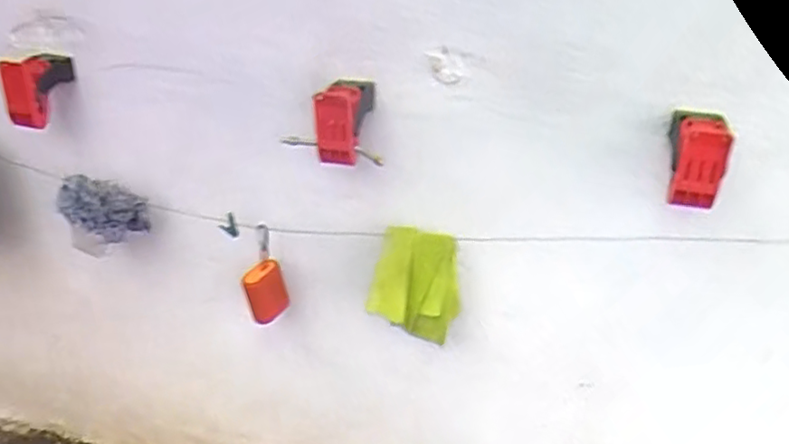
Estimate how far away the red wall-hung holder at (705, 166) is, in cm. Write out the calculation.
Opposite edges: (700, 111), (700, 209)
Real size ≈ 16.6 cm
Size in pixels = 209 - 111 = 98 px
Focal length ≈ 640 px
Distance = focal length × real size / size in pixels = 640 × 16.6 / 98 = 108.4 cm
